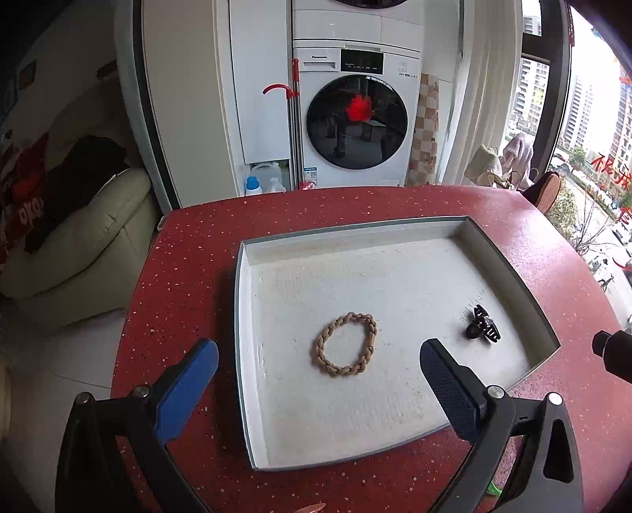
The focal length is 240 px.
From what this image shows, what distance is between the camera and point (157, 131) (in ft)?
2.04

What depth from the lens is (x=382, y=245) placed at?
0.933 feet

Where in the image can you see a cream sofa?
(91, 237)

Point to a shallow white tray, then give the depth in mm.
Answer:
(245, 355), 172 mm

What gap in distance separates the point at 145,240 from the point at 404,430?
988mm

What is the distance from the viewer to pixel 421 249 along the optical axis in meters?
0.28

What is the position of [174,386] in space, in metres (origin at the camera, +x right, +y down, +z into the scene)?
(-0.051, 0.041, 0.068)

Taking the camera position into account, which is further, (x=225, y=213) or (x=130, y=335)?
(x=225, y=213)

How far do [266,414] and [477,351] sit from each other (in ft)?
0.64

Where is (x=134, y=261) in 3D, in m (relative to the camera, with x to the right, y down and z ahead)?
(-0.636, -0.028, 0.665)

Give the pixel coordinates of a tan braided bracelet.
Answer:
(345, 344)

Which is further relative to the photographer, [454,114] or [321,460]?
[454,114]

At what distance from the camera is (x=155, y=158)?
699mm

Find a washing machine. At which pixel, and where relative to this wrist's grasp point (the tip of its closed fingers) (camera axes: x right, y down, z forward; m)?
[356,118], offset (0.174, -0.739, 0.840)

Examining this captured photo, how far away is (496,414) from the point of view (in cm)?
5.1

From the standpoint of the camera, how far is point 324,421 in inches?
6.23

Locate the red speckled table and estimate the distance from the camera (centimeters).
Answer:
[190, 253], 29.1 centimeters

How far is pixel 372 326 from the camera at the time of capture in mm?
206

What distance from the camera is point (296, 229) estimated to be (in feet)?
1.04

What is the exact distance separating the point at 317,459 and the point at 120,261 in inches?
32.54

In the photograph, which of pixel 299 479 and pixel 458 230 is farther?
pixel 458 230

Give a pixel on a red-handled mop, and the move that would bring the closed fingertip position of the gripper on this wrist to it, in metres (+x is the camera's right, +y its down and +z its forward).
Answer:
[292, 118], offset (-0.096, -0.602, 0.656)

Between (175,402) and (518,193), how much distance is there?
2.279 feet
